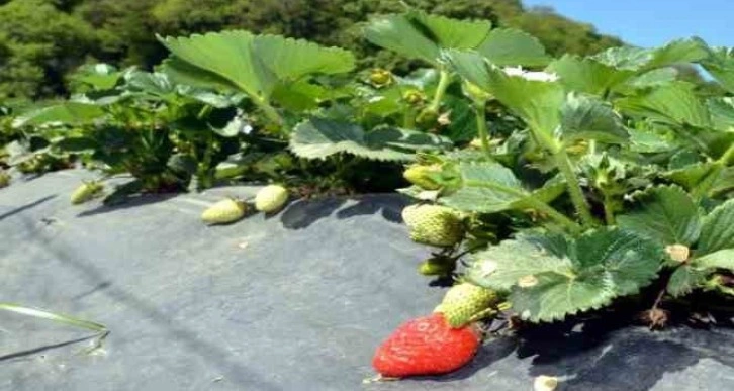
Question: I need to know which is larger in reality, the green leaf at pixel (568, 272) or the unripe green strawberry at pixel (434, 224).
A: the unripe green strawberry B: the green leaf
Answer: B

Question: Distance from the ripe red strawberry at pixel (426, 348) to the unripe white strawberry at pixel (224, 212)?
A: 0.200 metres B: 0.498 metres C: 0.316 metres
Answer: C

Question: So how far is the strawberry leaf at pixel (250, 61) from the unripe green strawberry at pixel (434, 224)?
A: 0.141 metres B: 0.092 metres C: 0.330 metres D: 0.216 metres
Answer: D

